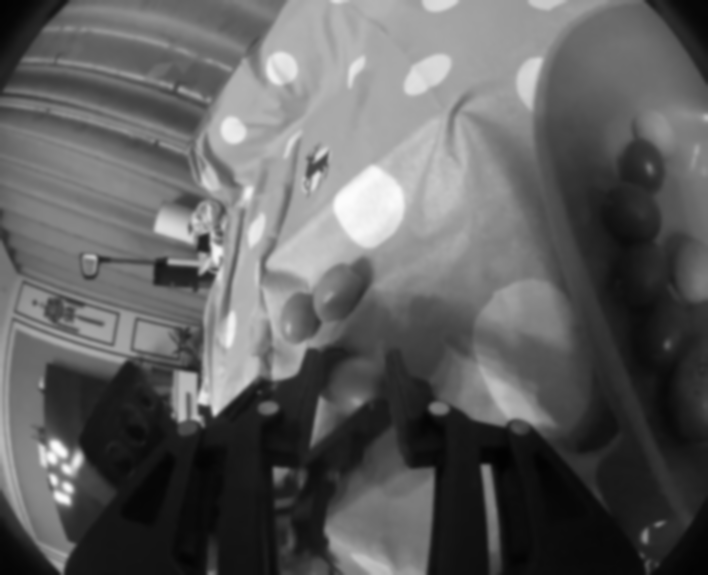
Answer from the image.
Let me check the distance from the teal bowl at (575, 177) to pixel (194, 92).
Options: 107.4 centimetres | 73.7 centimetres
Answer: 107.4 centimetres
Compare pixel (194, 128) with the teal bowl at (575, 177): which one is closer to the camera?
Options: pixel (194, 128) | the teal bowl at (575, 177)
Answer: the teal bowl at (575, 177)
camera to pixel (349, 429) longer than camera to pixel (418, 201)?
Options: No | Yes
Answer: No
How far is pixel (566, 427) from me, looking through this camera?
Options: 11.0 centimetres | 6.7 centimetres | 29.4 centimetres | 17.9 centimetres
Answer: 6.7 centimetres
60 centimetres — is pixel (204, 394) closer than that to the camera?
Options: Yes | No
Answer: No
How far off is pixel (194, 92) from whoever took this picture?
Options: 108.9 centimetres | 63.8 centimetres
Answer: 63.8 centimetres
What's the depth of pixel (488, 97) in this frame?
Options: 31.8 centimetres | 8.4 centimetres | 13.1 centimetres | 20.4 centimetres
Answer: 13.1 centimetres
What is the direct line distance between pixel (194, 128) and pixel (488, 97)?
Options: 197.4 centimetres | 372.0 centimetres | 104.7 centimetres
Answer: 104.7 centimetres
